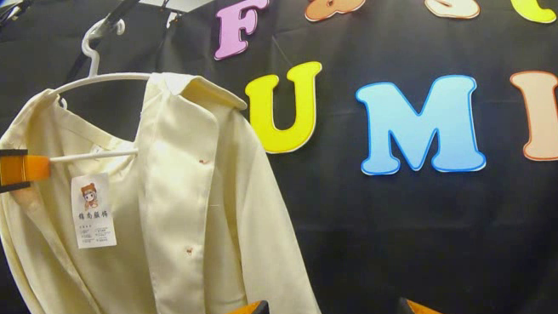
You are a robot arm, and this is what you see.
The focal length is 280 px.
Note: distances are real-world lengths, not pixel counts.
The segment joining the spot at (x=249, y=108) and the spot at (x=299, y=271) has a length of 767 millimetres.
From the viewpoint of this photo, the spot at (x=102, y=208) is 259 millimetres away.
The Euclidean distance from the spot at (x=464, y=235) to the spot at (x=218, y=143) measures 697 millimetres.
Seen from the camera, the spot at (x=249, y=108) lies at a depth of 950 millimetres.
